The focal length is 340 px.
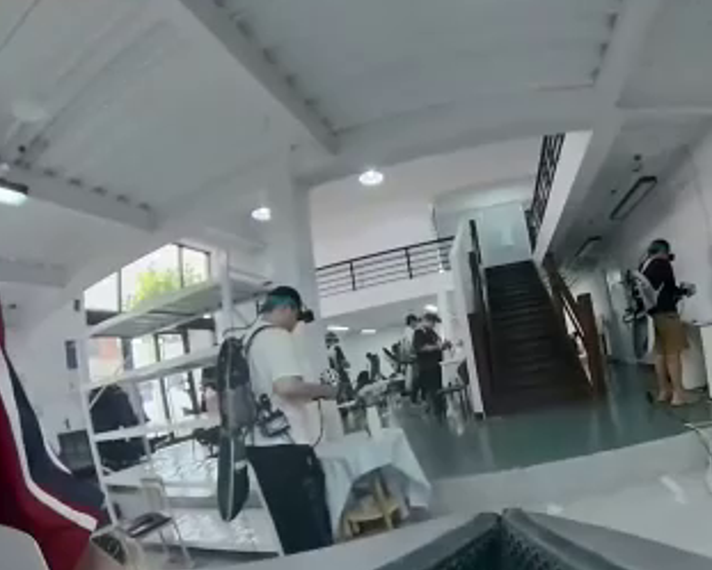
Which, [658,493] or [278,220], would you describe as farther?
[278,220]

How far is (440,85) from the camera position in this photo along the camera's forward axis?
95.90 inches

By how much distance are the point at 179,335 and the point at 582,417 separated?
8.991 metres

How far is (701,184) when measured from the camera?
2.522 meters

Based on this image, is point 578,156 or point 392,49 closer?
point 392,49

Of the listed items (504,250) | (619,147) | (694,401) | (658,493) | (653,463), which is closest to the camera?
(658,493)

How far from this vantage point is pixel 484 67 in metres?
2.215

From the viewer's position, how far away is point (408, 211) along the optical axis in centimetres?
616.6

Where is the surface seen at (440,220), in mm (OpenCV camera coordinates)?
(1397, -1129, 5893)

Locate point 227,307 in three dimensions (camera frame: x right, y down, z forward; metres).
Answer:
(-0.878, 0.141, 2.487)

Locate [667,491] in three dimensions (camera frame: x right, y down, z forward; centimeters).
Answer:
(198.4, 139.4, 140.6)

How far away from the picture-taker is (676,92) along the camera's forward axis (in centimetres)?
195.5

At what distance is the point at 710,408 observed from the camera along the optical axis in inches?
70.80

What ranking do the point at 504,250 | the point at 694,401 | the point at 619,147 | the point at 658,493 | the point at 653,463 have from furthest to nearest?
1. the point at 504,250
2. the point at 619,147
3. the point at 694,401
4. the point at 653,463
5. the point at 658,493

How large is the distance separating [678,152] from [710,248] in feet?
4.189

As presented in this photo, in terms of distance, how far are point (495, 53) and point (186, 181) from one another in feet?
9.544

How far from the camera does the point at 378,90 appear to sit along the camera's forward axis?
2498 mm

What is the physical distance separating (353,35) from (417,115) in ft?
2.955

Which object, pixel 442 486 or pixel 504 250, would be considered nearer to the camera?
pixel 442 486

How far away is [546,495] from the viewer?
6.424 ft

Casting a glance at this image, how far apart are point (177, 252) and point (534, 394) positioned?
28.602 feet

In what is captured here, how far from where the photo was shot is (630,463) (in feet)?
5.645

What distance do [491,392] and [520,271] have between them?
7.009 feet
